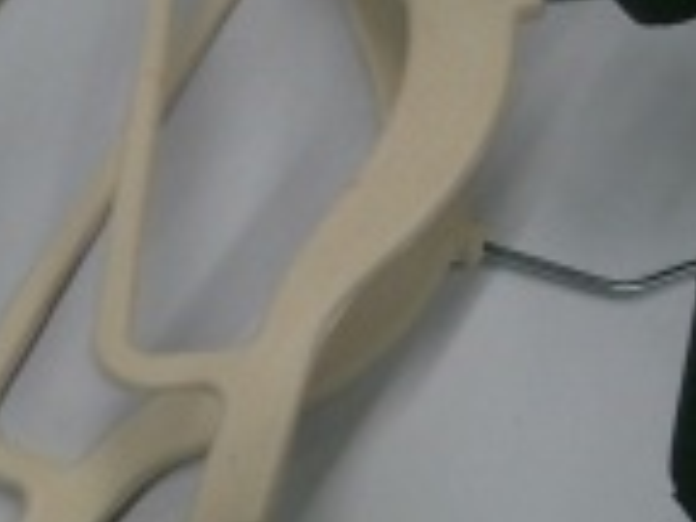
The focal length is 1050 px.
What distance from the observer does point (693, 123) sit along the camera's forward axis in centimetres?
23.3

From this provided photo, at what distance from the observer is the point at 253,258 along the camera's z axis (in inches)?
7.91

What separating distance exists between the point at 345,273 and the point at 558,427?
1.79 inches

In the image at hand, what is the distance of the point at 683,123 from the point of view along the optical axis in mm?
233

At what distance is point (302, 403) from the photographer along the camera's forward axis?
0.179 m

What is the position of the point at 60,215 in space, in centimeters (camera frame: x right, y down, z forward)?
(-5.7, -0.9, 20.2)

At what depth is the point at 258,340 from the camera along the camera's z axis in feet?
0.580

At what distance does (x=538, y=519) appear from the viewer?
177mm

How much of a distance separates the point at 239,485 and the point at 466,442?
1.58 inches

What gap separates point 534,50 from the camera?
0.242 metres

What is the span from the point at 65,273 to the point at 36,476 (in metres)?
0.042

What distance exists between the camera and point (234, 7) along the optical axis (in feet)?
0.791

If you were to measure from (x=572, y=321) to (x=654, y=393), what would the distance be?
19 mm

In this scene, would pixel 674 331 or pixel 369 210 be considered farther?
pixel 674 331

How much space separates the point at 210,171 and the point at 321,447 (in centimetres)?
6.4

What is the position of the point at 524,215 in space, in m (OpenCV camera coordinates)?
(0.033, -0.009, 0.214)

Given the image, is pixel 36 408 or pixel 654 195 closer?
pixel 36 408

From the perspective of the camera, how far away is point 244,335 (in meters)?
0.190

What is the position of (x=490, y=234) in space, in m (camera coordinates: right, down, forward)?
(0.026, -0.005, 0.211)

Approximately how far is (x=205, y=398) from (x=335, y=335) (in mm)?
25
